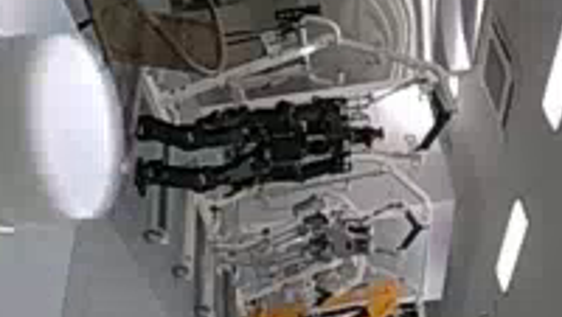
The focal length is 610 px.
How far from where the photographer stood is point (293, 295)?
5.577 metres

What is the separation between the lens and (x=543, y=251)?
4.597 meters

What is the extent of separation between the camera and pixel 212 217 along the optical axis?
4.761 meters

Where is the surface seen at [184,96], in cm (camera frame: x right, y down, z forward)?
(-59.4, -37.0, 370.0)

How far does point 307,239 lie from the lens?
4.326 m

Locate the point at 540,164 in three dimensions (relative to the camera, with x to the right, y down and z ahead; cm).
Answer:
(189.3, 4.9, 457.3)

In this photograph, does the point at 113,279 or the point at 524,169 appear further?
the point at 524,169

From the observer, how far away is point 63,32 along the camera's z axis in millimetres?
453

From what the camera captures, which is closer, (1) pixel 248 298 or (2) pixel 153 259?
(2) pixel 153 259

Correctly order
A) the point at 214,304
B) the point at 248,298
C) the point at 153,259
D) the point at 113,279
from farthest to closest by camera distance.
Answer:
the point at 248,298
the point at 214,304
the point at 153,259
the point at 113,279

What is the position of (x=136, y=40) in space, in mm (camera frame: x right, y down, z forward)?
(-464, -374, 1943)

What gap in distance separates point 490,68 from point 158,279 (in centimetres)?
350.1

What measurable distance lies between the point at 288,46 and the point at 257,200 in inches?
59.09

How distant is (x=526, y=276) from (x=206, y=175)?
298.9 cm

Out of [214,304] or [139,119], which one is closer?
[139,119]

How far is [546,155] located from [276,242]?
2098 mm

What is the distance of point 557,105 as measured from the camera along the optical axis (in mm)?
4187

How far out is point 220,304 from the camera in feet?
16.154

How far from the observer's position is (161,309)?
3.570m

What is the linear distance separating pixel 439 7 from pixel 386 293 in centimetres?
283.9

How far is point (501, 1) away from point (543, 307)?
2465 mm

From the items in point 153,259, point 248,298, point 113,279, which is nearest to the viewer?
point 113,279

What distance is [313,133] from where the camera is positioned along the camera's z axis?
316.7 cm
